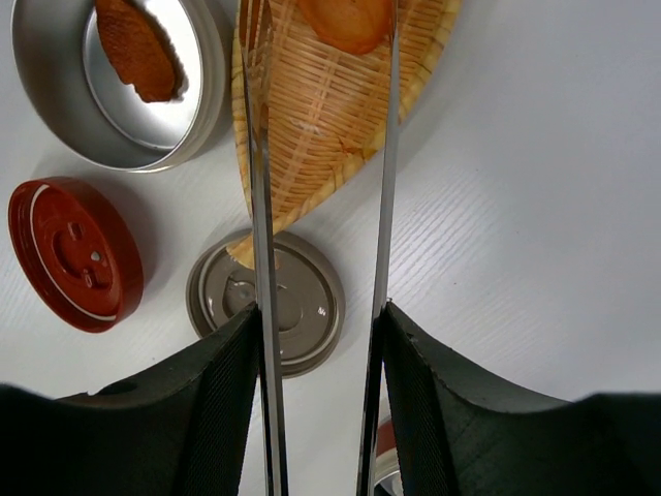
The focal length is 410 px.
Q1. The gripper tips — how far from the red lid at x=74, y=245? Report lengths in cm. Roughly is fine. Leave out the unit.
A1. 24

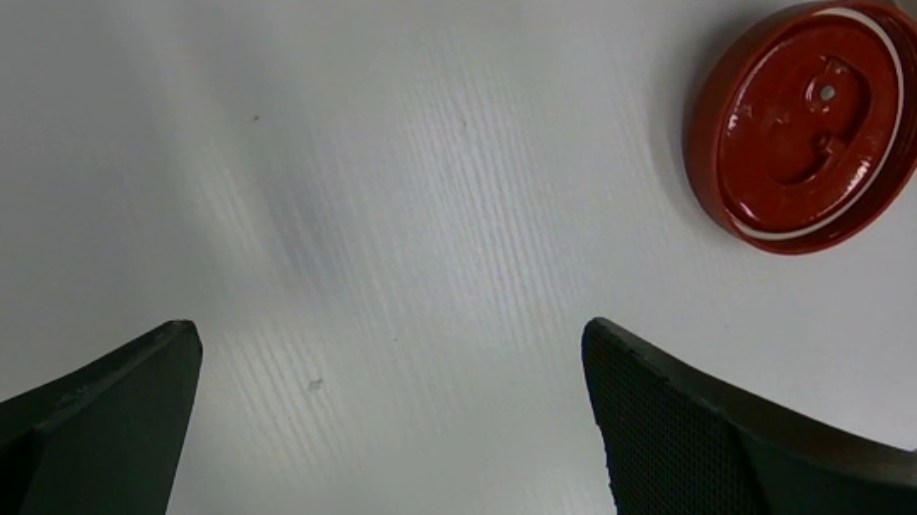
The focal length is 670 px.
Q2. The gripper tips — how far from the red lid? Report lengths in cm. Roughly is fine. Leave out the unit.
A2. 27

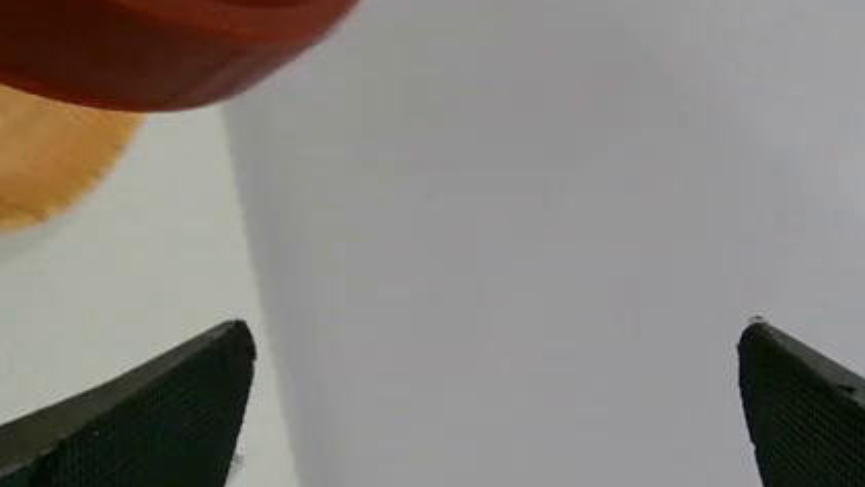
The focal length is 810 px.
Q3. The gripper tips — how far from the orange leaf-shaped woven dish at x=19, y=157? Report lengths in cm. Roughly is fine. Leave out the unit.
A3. 41

